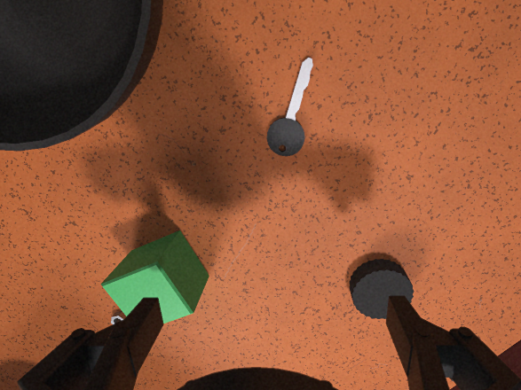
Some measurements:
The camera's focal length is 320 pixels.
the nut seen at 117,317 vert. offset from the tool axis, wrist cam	Down by 6.0 cm
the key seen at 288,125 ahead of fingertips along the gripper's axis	5.9 cm
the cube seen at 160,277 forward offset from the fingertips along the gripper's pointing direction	2.7 cm
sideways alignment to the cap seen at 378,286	Right by 6.3 cm
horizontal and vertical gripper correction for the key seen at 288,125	Right by 0.6 cm, up by 7.4 cm
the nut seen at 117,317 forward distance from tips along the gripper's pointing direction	6.1 cm
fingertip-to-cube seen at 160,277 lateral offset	Left by 6.2 cm
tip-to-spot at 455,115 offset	Right by 9.5 cm, up by 7.9 cm, forward by 6.1 cm
